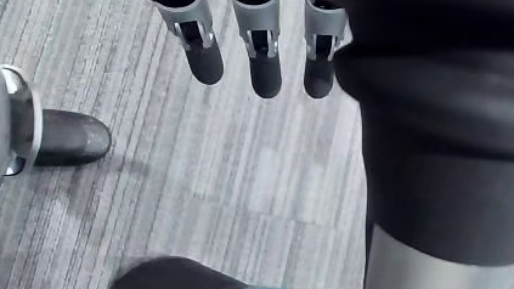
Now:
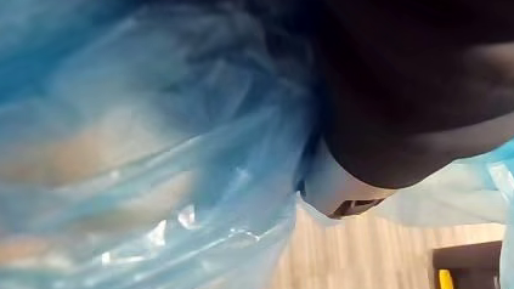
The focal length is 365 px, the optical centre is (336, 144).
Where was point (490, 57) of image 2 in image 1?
moved
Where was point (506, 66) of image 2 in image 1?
moved
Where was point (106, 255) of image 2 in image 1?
out of view
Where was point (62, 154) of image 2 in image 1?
out of view
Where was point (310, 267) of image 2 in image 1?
hidden
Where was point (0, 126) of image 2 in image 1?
out of view
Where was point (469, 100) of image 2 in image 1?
out of view
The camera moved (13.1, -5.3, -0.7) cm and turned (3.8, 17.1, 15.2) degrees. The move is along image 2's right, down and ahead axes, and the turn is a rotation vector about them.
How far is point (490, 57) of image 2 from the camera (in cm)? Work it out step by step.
Same point in image 1: it moved, so can't triangulate
Depth by eye ~ 6.6 cm
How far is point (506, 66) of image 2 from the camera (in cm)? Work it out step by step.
Same point in image 1: it moved, so can't triangulate
Depth by eye ~ 6.7 cm
